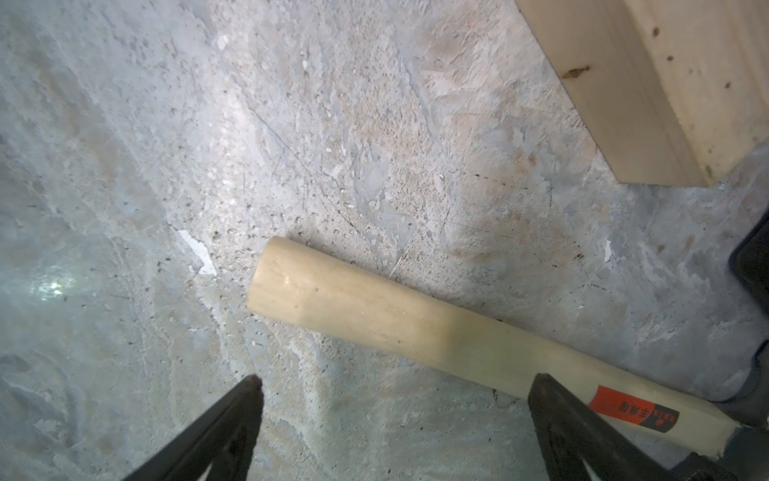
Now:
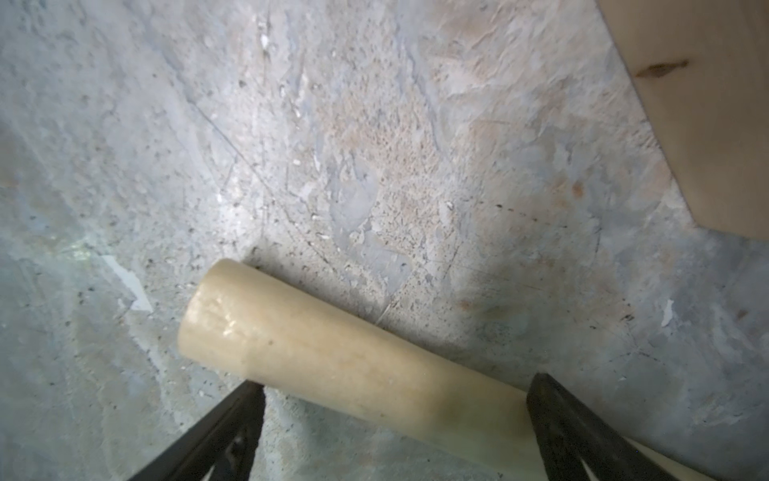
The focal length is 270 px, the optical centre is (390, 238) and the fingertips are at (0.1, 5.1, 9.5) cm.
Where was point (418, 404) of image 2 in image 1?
[425, 329]
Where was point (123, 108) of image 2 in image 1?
[201, 116]
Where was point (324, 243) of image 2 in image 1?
[350, 210]
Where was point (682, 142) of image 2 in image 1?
[597, 121]
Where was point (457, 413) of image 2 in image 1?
[458, 331]
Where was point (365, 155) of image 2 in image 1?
[378, 142]
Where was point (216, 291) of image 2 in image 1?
[275, 255]
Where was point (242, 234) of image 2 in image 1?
[287, 207]
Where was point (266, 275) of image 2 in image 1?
[306, 240]
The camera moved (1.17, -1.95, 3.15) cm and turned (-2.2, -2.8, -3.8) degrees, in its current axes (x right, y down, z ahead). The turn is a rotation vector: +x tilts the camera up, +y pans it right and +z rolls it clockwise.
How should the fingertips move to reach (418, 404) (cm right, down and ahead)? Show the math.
Same point in image 1: (425, 329)
Lens distortion: small
Corrected for the turn = (425, 329) rotated by (2.2, 2.8, 3.8) degrees = (432, 321)
Disparity in y = 321 - 404 = -83 px
Pixels from centre = 321 - 238 = 83 px
Depth = (focal length · move down - pixels from centre · move ahead) / disparity = (270 · (-1.95) - 83 · 3.15) / (-83) = (-526.5 - 261.45) / (-83) = -787.95 / (-83) = 9.5 cm
Right of the camera ≈ 1.0 cm
Down from the camera ≈ 5.4 cm
From the fingertips = (right, down, depth) - fingertips = (1.0, 5.4, 9.5) - (0.1, 5.1, 9.5) = (0.9, 0.3, 0.0) cm
Between the fingers? yes
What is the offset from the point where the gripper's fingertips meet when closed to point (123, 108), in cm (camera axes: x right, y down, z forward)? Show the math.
Same point in image 1: (201, 116)
Lens distortion: small
Corrected for the turn = (201, 116) rotated by (2.2, 2.8, 3.8) degrees = (225, 96)
Disparity in x = 225 - 123 = 102 px
Pixels from centre = 225 - 390 = -165 px
Depth = (focal length · move right - pixels from centre · move ahead) / disparity = (270 · 1.17 - (-165) · 3.15) / 102 = (315.9 - (-519.75)) / 102 = 835.65 / 102 = 8.2 cm
Right of the camera ≈ -8.2 cm
Down from the camera ≈ -3.7 cm
From the fingertips = (right, down, depth) - fingertips = (-8.2, -3.7, 8.2) - (0.1, 5.1, 9.5) = (-8.3, -8.8, -1.3) cm
Between the fingers? no
